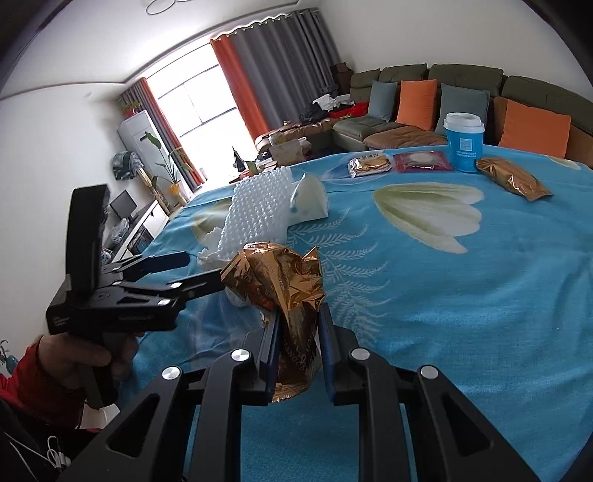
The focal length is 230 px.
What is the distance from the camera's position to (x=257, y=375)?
6.7 centimetres

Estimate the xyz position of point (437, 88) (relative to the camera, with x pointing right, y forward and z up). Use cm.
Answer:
(97.6, 103.8, 118.9)

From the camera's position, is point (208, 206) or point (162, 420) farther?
point (208, 206)

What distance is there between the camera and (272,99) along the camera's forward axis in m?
3.022

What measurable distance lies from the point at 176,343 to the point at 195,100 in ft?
13.612

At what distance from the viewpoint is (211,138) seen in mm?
3376

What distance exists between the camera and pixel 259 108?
10.055 ft

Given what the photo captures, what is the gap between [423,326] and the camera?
0.428 ft

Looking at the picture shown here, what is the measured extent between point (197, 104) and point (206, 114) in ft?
0.818

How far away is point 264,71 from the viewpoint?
8.837ft

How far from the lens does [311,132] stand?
2115mm

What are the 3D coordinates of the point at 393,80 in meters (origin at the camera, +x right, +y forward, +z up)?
(0.910, 1.543, 1.696)

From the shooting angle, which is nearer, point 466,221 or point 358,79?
point 466,221

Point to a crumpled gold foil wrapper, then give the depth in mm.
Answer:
[285,289], 114 mm

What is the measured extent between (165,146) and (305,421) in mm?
4023

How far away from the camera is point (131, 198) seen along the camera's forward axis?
2.435m

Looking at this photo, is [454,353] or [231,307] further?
[231,307]

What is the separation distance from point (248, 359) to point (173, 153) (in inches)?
158.82
